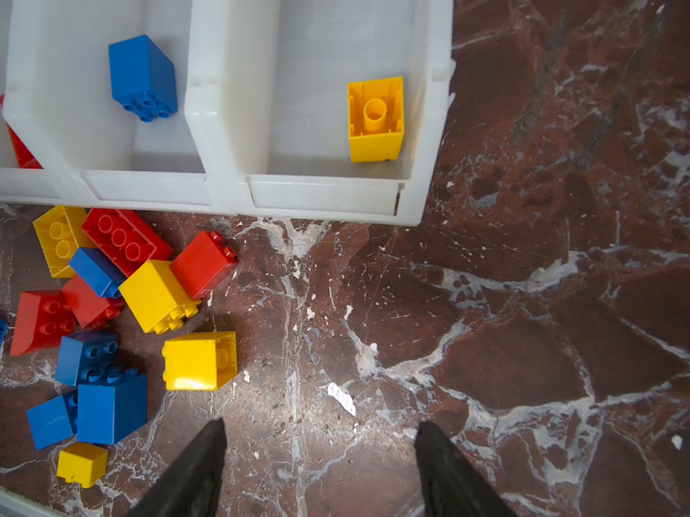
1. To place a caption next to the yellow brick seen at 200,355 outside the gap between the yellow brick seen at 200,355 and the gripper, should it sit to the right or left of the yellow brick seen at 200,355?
left
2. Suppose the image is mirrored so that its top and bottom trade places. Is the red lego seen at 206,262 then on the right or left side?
left
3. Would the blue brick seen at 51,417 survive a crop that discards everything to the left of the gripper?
no
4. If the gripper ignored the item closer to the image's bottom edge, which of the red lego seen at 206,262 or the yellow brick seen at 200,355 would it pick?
the red lego
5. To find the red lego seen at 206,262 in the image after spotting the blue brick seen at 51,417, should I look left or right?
right
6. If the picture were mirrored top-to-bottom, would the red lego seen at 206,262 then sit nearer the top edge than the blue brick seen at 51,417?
no
